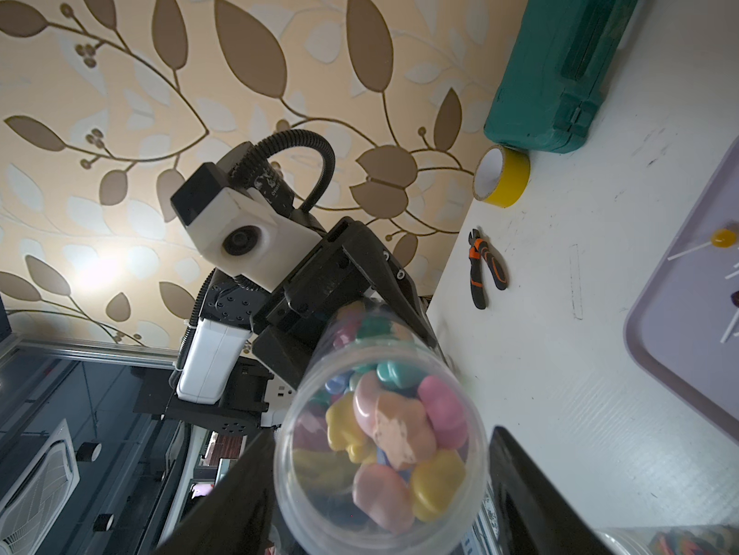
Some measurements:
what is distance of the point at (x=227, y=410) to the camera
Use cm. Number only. 46.3
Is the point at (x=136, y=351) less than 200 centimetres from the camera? yes
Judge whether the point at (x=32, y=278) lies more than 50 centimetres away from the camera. yes
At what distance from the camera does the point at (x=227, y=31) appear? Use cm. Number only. 52.4
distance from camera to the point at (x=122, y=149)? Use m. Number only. 0.600
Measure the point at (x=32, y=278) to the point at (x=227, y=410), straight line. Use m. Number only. 0.635
